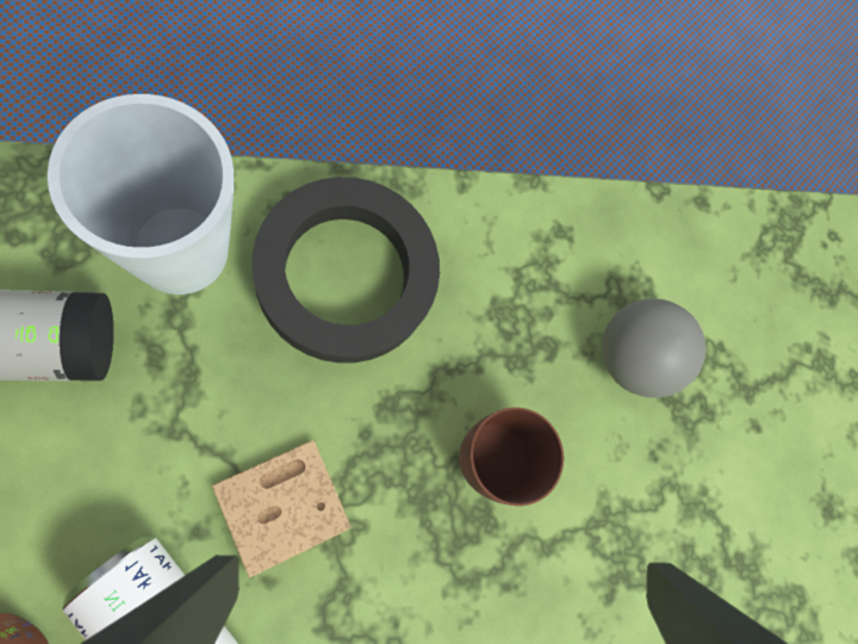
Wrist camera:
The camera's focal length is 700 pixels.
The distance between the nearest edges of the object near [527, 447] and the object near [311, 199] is 7 centimetres.
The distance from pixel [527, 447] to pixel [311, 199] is 21 centimetres.
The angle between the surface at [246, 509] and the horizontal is 0 deg.
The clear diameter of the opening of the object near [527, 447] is 5 centimetres.
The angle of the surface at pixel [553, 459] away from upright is 2 deg.
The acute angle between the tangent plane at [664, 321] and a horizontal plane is 24 deg.
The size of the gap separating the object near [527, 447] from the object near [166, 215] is 17 centimetres.
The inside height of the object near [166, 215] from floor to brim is 11 centimetres.
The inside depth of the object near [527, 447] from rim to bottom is 5 centimetres.
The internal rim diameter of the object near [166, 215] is 7 centimetres.
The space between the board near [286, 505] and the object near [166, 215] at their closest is 11 centimetres.
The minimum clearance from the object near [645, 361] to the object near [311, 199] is 11 centimetres.
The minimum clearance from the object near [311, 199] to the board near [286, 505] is 5 centimetres.
